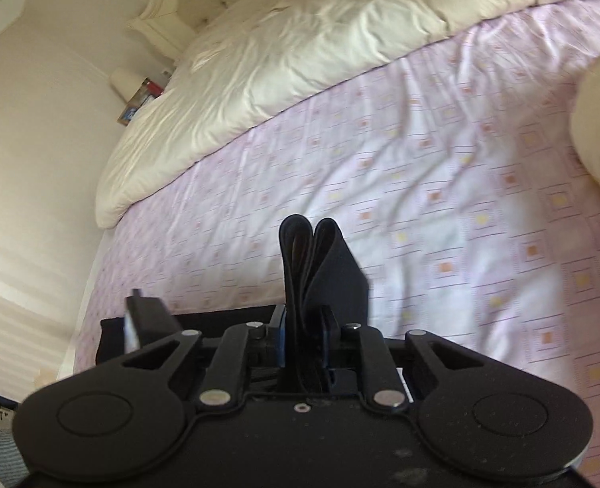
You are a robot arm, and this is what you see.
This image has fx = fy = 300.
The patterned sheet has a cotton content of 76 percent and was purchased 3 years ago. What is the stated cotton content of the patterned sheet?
The stated cotton content of the patterned sheet is 76 percent.
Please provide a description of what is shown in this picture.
A black gripper holds a piece of dark fabric over a bed that has a pale patterned sheet and a cream duvet.
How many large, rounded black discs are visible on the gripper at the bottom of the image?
Two discs
Which is closer: the point @ column 316, row 258, the white headboard @ column 160, row 14?
The point @ column 316, row 258.
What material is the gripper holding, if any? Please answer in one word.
Fabric
